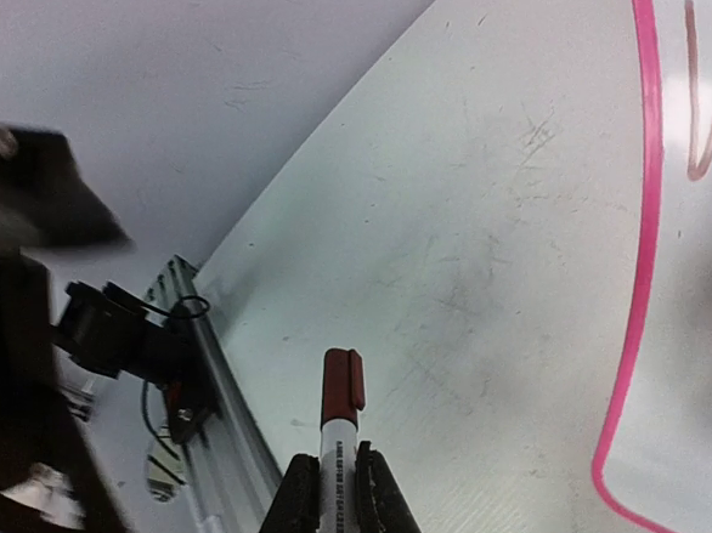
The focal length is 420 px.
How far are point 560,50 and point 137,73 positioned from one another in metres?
0.51

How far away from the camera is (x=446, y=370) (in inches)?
10.48

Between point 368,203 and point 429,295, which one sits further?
point 368,203

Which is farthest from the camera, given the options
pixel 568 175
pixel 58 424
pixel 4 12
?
pixel 4 12

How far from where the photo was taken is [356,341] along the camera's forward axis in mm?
330

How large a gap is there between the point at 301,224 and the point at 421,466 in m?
0.31

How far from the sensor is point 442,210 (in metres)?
0.35

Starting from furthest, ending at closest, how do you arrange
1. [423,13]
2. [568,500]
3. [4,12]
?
[423,13]
[4,12]
[568,500]

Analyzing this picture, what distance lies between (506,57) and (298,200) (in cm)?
29.9

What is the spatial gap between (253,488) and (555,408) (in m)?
0.23

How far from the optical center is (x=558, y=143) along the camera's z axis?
0.30 meters

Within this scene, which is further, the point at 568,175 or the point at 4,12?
the point at 4,12

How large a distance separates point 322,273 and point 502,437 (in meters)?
0.24

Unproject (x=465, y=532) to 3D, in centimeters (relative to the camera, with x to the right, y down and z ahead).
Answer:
(6.3, 14.9, 19.8)

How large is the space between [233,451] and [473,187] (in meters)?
0.31

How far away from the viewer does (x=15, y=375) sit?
10.4 centimetres

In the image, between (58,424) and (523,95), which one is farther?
(523,95)

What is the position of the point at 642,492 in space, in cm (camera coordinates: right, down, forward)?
(14.1, 10.9, 15.2)

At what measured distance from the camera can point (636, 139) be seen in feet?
0.83

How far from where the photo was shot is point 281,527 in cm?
6.2

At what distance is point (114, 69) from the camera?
0.44m

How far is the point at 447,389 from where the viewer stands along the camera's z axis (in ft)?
0.85

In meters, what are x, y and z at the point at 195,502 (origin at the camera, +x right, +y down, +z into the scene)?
(-0.145, 0.217, 0.323)
